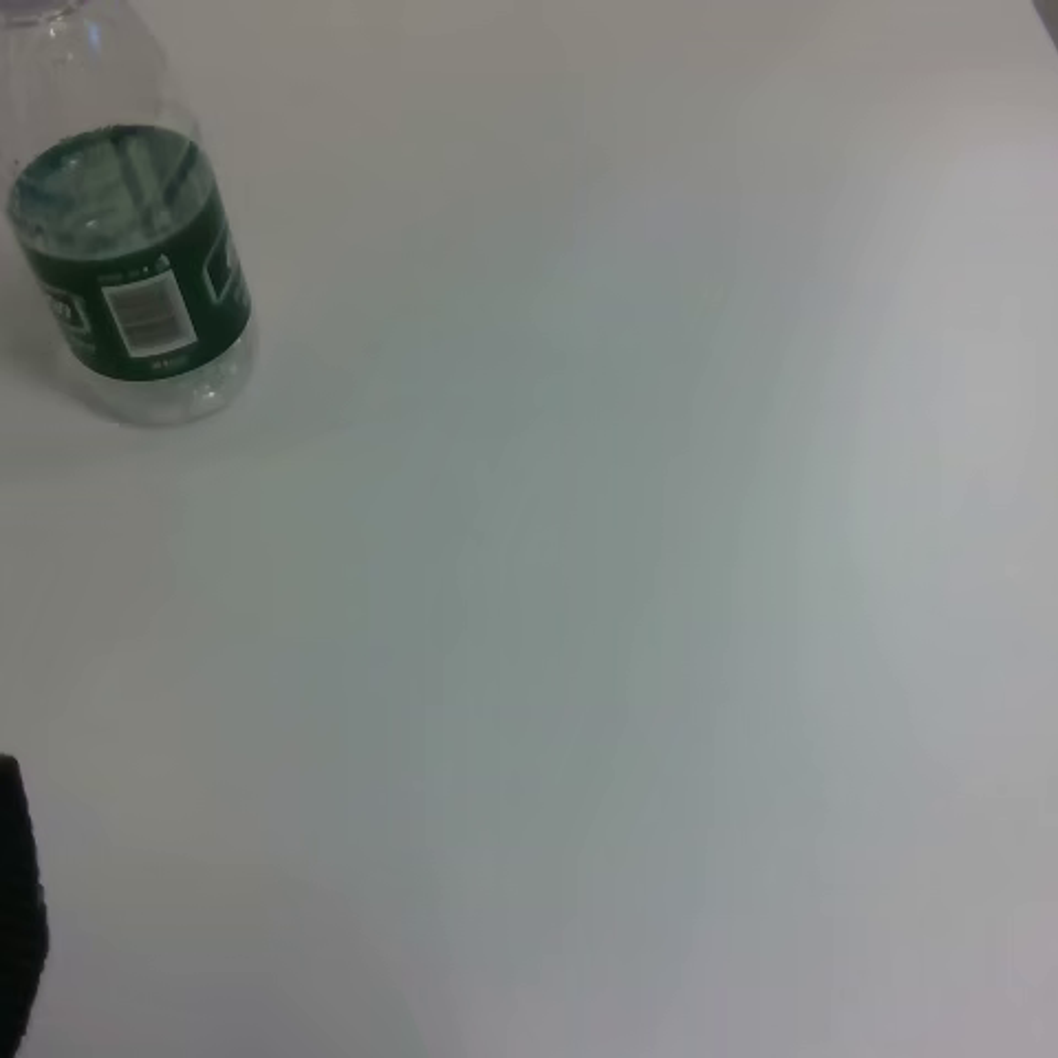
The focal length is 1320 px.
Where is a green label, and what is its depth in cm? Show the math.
Pixel: (117, 219)
Opposite edges: (45, 288), (223, 217)
Size in the image = √((223 - 45)² + (288 - 217)²) = 192 px
Physical size ≈ 5.5 cm
Distance = focal length × physical size / size in the image = 1320 × 5.5 / 192 = 37.8 cm
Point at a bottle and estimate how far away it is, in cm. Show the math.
Pixel: (84, 126)
Opposite edges: (13, 233), (209, 167)
Size in the image = √((209 - 13)² + (233 - 167)²) = 207 px
Physical size ≈ 5.7 cm
Distance = focal length × physical size / size in the image = 1320 × 5.7 / 207 = 36.3 cm
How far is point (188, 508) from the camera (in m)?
0.420
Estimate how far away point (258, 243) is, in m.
0.489
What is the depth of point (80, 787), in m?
0.364
